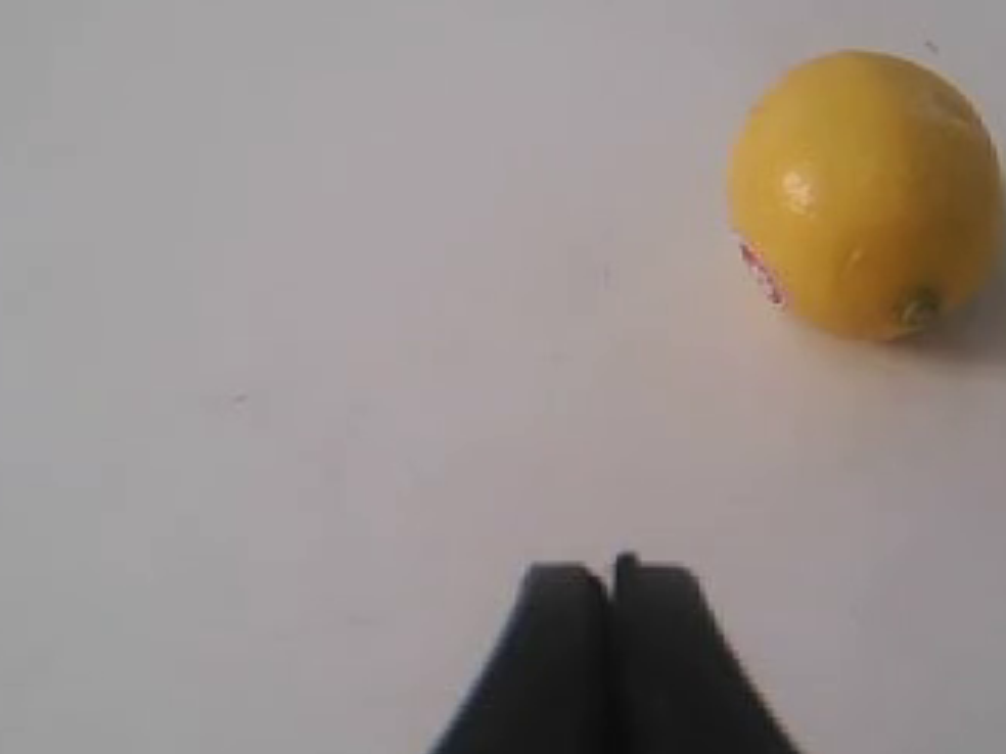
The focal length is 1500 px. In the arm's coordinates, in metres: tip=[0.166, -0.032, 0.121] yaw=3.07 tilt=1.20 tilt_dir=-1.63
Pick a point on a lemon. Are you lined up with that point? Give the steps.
Lemon: pixel (863, 194)
Going straight down, the gripper lands: below the image
Gap right in the image ≈ 0.049 m
Gap up in the image ≈ 0.158 m
Image right, in the arm's axes = (cos(yaw), sin(yaw)) = (cos(3.07), sin(3.07)) = (-0.997, 0.072)
Image up, in the arm's axes = (-sin(yaw), cos(yaw)) = (-0.072, -0.997)
Move = gap right × image right + gap up × image up = 0.049 × (-0.997, 0.072) + 0.158 × (-0.072, -0.997) = (-0.060, -0.154) m
New position = tip + move = (0.166, -0.032) + (-0.060, -0.154) = (0.106, -0.186) m
Length of the move = √((-0.060)² + (-0.154)²) = 0.165 m
Lined up (within 0.02 m)? 0.165 ≥ 0.02, so no
